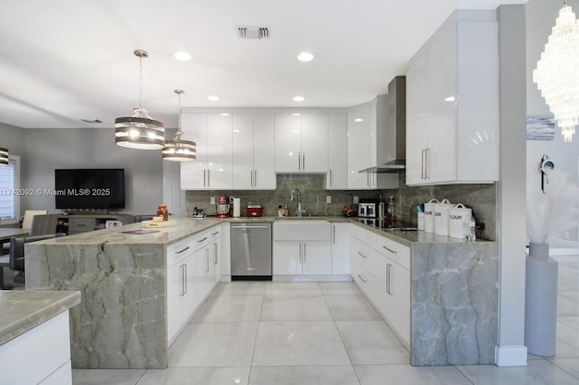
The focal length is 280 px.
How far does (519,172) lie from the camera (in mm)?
1991

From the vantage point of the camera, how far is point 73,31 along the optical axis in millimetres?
2232

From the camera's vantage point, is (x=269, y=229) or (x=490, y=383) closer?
(x=490, y=383)

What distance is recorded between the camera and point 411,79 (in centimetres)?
268

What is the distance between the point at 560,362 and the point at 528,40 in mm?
4538

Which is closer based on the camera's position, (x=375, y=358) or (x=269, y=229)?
(x=375, y=358)

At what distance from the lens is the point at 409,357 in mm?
2107

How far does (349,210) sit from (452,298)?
2.52m

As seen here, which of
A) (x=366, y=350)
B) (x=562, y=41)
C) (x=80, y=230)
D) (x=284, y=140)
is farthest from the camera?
(x=80, y=230)

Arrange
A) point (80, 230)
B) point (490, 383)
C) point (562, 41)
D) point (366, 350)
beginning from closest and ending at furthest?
1. point (490, 383)
2. point (366, 350)
3. point (562, 41)
4. point (80, 230)

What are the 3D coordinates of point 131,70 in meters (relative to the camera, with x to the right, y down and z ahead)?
(-1.66, -1.28, 2.91)

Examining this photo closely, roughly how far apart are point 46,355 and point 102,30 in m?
2.41

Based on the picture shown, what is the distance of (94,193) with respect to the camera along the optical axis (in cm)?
534

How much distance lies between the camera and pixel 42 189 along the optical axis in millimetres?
5413

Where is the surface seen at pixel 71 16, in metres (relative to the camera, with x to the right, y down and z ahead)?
(-1.62, -1.31, 2.05)

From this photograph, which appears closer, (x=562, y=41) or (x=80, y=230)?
(x=562, y=41)

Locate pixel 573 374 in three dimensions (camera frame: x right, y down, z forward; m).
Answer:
(1.95, 1.25, 1.91)

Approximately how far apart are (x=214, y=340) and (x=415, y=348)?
1.61 meters

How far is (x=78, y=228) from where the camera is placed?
5.14 meters

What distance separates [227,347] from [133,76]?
9.63ft

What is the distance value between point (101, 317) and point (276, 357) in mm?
1311

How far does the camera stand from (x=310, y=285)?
3840 mm

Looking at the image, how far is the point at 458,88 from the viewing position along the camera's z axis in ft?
6.66
